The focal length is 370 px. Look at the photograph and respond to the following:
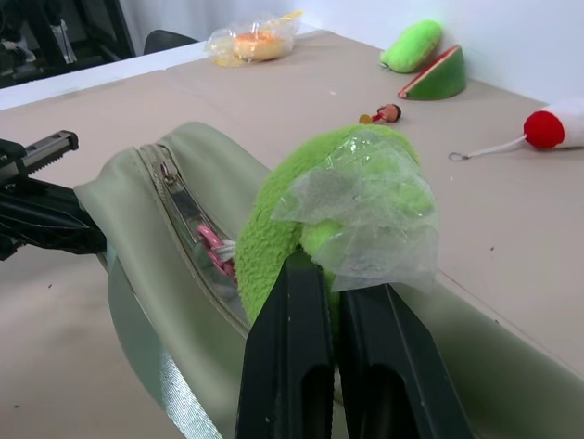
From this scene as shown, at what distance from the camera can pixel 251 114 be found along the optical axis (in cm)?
53.3

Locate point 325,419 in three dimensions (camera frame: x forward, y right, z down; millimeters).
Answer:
(63, 6, 34)

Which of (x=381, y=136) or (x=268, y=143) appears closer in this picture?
(x=381, y=136)

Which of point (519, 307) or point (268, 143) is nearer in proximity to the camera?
point (519, 307)

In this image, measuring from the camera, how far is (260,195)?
99 millimetres

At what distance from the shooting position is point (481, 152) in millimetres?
430

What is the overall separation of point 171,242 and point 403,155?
0.09 m

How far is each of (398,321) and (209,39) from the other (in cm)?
79.7

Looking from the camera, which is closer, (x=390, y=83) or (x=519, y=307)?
(x=519, y=307)

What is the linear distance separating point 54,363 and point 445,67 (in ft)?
1.91

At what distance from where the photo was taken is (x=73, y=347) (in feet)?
0.85

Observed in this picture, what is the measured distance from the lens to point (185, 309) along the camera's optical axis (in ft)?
0.38

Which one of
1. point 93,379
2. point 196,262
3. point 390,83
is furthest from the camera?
point 390,83

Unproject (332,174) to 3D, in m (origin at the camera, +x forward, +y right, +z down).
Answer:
(0.085, 0.009, -0.010)

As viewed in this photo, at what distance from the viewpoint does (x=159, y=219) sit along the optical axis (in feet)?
0.45

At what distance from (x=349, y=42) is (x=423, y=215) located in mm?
787

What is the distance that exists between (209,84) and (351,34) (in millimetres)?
350

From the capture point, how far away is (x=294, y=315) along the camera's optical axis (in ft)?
0.22

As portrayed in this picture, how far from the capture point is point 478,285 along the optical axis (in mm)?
288

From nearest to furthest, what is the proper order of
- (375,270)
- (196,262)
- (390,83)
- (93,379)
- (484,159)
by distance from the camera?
(375,270) < (196,262) < (93,379) < (484,159) < (390,83)

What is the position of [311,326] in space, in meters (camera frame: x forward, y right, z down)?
(0.065, 0.003, 0.019)

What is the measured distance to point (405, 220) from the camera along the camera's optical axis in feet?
0.26

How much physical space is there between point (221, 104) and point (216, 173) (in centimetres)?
45.3
